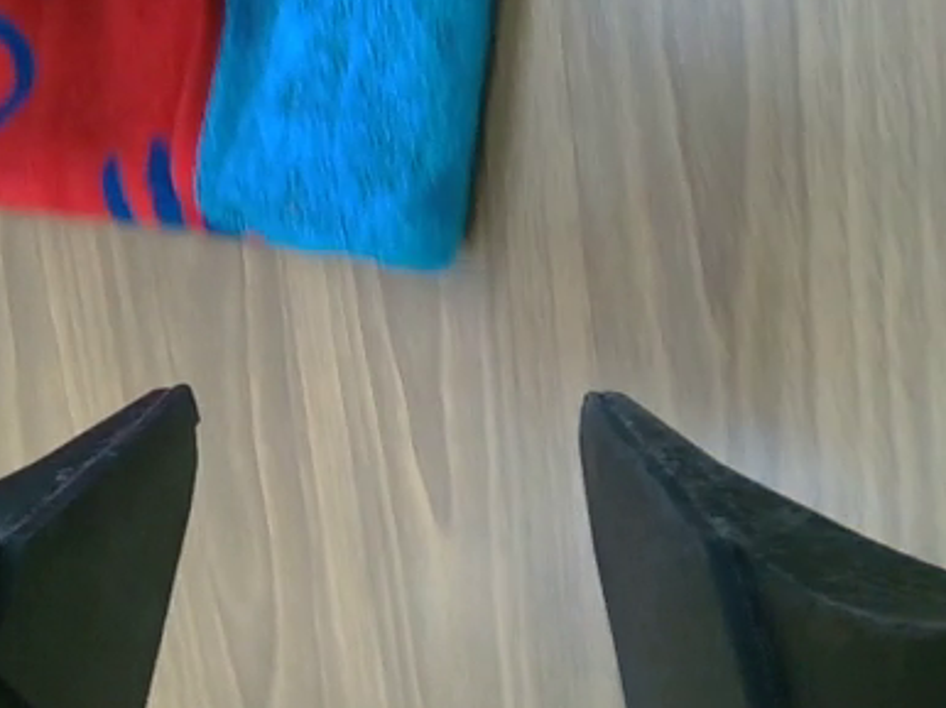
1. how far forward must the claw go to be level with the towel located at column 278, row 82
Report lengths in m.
Around 0.086 m to go.
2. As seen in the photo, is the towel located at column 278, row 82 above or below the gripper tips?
The towel located at column 278, row 82 appears above the gripper tips in the photo.
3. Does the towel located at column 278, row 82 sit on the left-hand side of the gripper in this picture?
yes
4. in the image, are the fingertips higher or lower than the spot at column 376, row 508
The fingertips are higher in the image.
